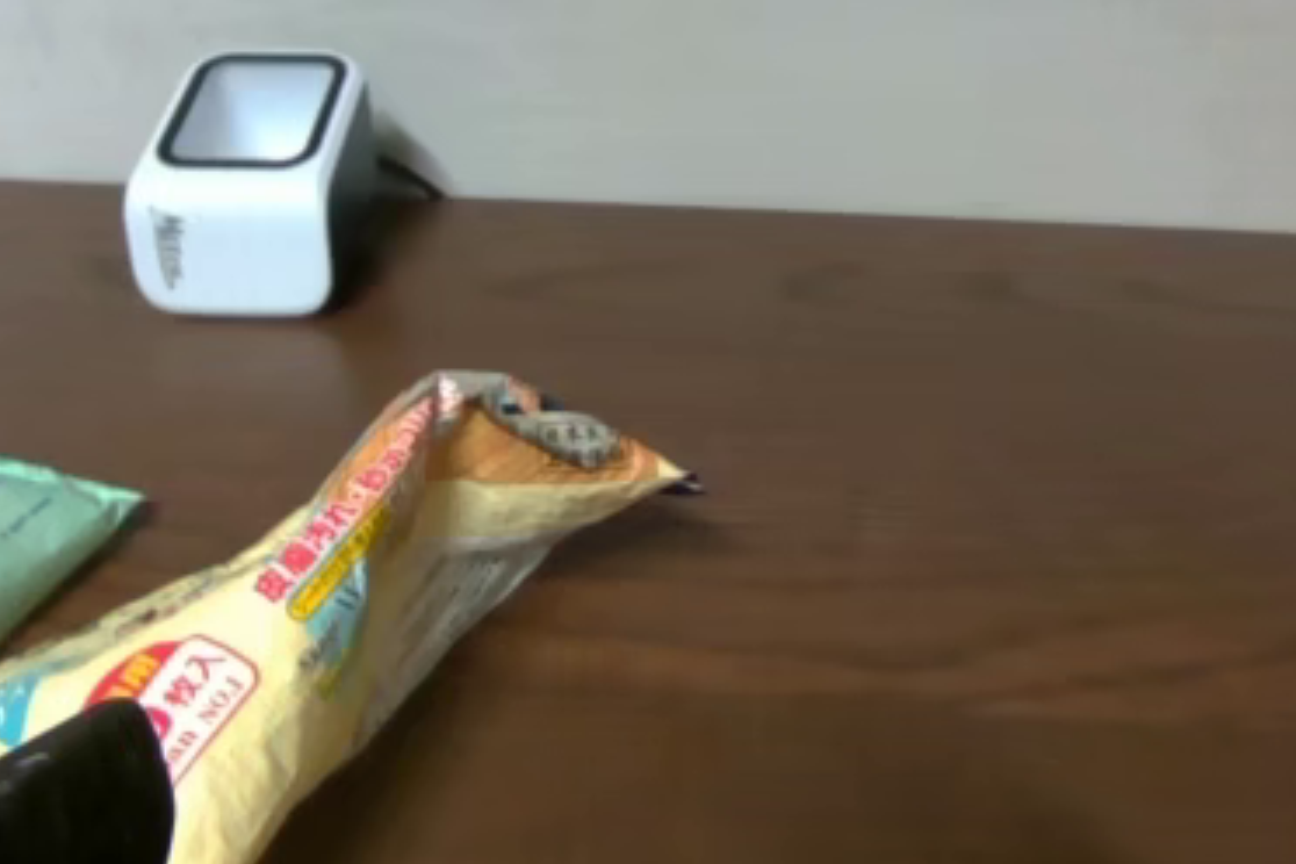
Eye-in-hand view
Determine whether the yellow snack bag at pixel (270, 656) is down or up from the white barcode scanner in the image. Return JSON.

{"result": "down"}

Quick check: is the white barcode scanner too wide for fingers that open to 200mm? Return JSON.

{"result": false}

The white barcode scanner doesn't move, so does the yellow snack bag at pixel (270, 656) have to travel farther from the camera or closer to the camera to get to it? Return JSON.

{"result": "farther"}

Say right or left: which way should the yellow snack bag at pixel (270, 656) move to be centred horizontally in this photo? Return JSON.

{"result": "right"}

